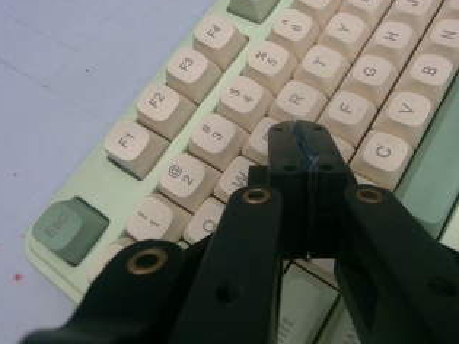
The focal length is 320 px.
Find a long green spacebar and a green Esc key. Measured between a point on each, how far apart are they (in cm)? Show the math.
Long green spacebar: at (446, 153), depth ≈ 10.6 cm
Green Esc key: at (69, 228), depth ≈ 10.9 cm
Difference in the image plane ≈ 13.2 cm
Depth difference = 10.9 - 10.6 = 0.3 cm
Distance = sqrt(difference in the image plane^2 + depth difference^2) = sqrt(13.2^2 + 0.3^2) = 13.2 cm
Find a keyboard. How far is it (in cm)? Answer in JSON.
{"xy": [413, 70], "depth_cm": 11.8}
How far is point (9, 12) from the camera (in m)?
0.23
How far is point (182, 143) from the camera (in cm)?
12.4
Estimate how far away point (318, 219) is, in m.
0.08
